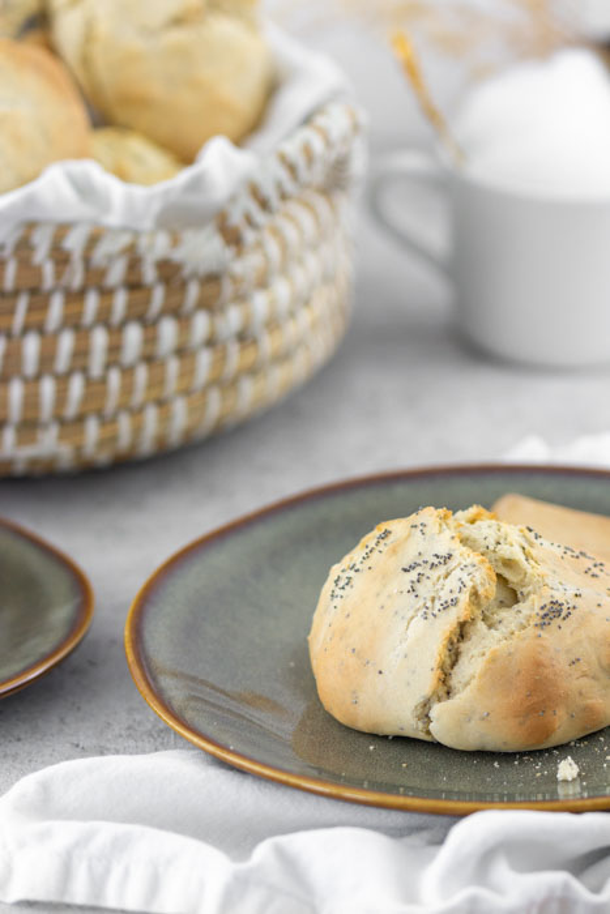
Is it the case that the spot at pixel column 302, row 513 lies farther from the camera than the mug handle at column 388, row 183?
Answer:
No.
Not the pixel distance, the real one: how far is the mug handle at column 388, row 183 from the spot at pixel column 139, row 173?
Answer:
About 16.9 centimetres.
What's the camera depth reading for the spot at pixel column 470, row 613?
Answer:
About 49.2 centimetres.
